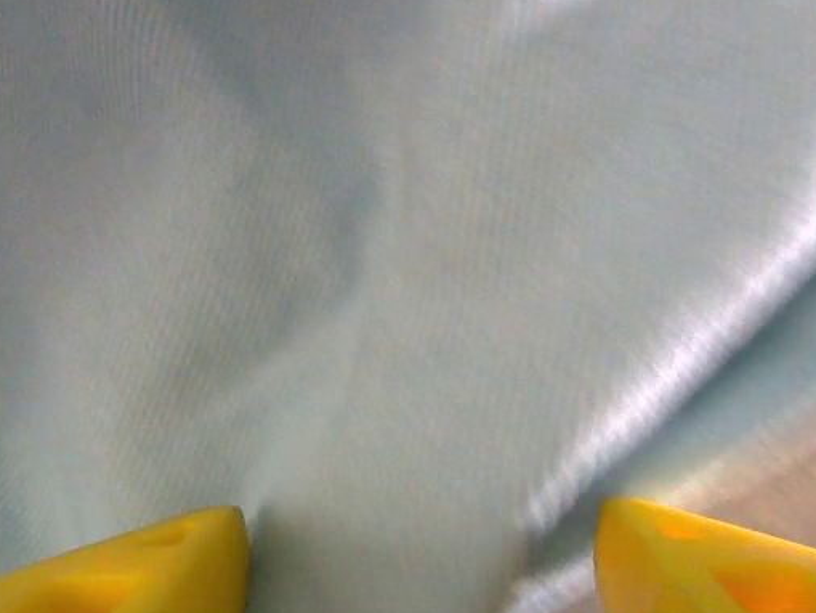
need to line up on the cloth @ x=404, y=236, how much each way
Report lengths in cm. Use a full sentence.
Getting the TCP in line with the cloth @ x=404, y=236 takes 0.2cm left and 3.5cm up.
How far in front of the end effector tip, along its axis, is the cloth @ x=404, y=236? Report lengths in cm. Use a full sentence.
In the pointing direction, the distance still to close between the jaws and the cloth @ x=404, y=236 is 3.3cm.
